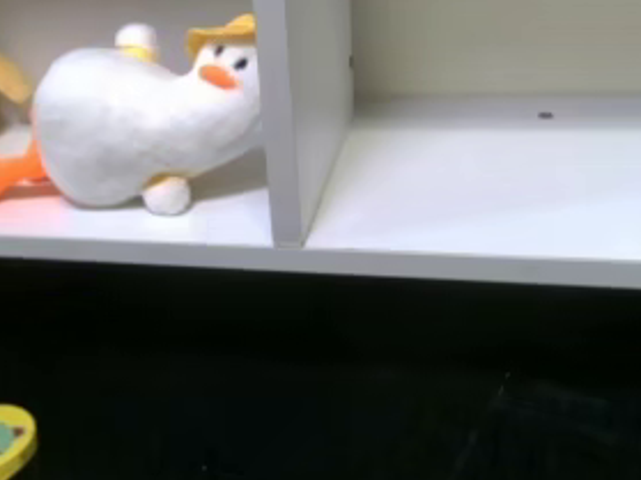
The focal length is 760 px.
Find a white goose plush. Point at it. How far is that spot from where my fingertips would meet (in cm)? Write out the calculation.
Where the fingertips would meet: at (241, 460), depth ≈ 9.9 cm
White goose plush: at (143, 127), depth ≈ 34.3 cm
Forward = object depth − fingertip depth = 34.3 − 9.9 = 24.4 cm
Right of the fingertips ≈ -4.4 cm
Down from the fingertips ≈ -7.7 cm
Total distance = √(forward² + right² + down²) = √(24.4² + (-4.4)² + (-7.7)²) = 26.0 cm
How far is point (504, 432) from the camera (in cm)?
33.5
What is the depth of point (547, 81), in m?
0.461
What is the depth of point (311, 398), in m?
0.367
